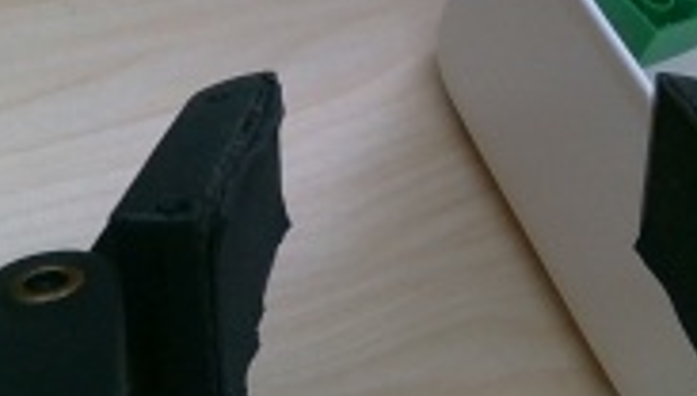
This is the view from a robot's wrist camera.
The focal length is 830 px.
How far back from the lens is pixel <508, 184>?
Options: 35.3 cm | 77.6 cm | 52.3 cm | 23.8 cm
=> 23.8 cm
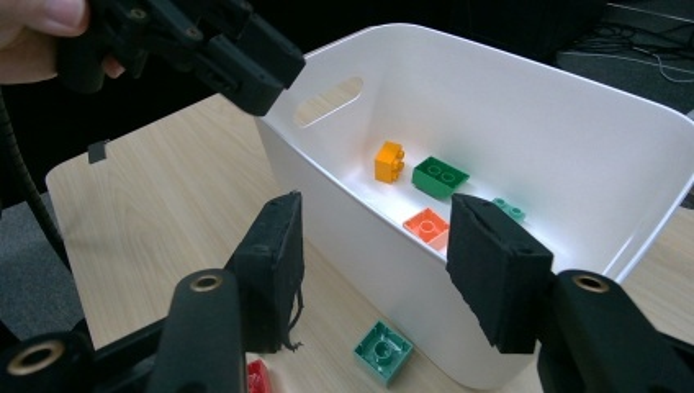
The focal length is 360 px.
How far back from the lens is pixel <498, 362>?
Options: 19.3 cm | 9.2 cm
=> 19.3 cm
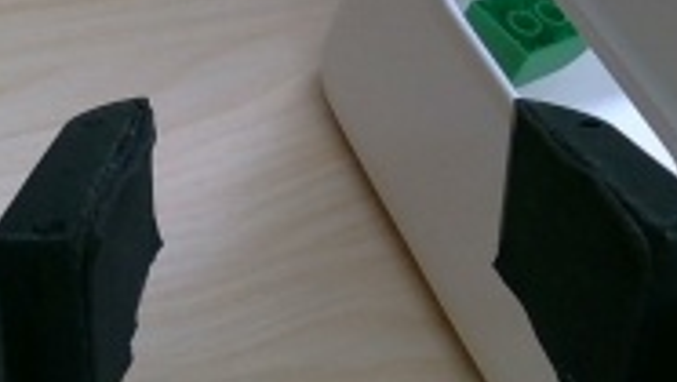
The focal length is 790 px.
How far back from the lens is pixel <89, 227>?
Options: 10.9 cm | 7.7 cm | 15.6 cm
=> 7.7 cm
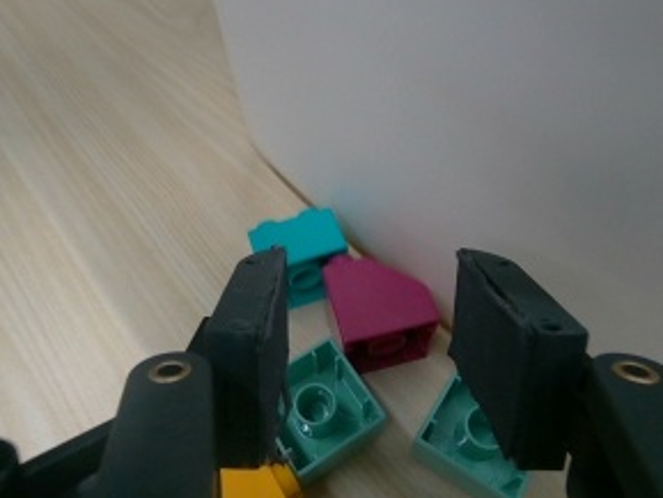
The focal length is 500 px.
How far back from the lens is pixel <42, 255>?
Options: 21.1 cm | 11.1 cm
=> 21.1 cm
